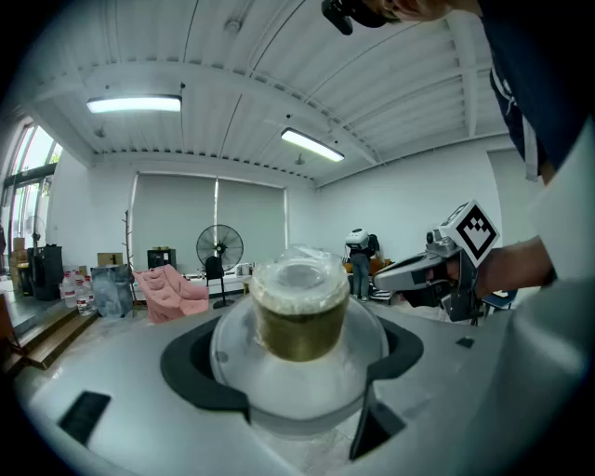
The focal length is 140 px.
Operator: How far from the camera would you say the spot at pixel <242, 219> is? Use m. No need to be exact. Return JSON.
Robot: {"result_m": 3.3}
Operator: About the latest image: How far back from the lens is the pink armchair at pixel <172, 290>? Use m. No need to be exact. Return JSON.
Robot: {"result_m": 1.4}
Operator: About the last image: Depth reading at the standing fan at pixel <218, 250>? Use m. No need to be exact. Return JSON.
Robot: {"result_m": 2.3}
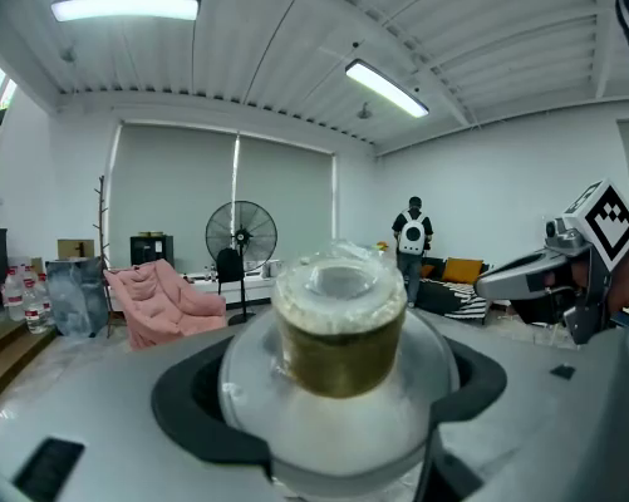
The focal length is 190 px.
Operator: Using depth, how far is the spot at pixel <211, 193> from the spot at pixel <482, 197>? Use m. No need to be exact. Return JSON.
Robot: {"result_m": 4.1}
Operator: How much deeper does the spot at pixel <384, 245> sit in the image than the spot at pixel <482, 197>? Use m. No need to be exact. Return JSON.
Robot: {"result_m": 1.5}
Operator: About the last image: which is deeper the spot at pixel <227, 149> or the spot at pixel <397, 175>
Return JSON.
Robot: {"result": "spot at pixel <397, 175>"}
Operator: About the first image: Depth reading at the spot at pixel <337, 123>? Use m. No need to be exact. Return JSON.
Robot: {"result_m": 1.8}
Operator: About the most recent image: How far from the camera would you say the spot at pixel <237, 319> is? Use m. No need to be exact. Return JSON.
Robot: {"result_m": 2.3}
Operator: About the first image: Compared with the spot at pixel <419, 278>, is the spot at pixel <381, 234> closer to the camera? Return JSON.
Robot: {"result": false}
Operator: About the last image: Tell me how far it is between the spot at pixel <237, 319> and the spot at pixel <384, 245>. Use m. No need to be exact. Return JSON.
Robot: {"result_m": 2.9}
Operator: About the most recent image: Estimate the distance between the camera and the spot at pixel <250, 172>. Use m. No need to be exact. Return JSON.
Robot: {"result_m": 2.8}
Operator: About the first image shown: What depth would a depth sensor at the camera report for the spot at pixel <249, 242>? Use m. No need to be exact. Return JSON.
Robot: {"result_m": 3.4}
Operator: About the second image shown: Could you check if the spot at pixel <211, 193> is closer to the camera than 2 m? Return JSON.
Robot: {"result": false}
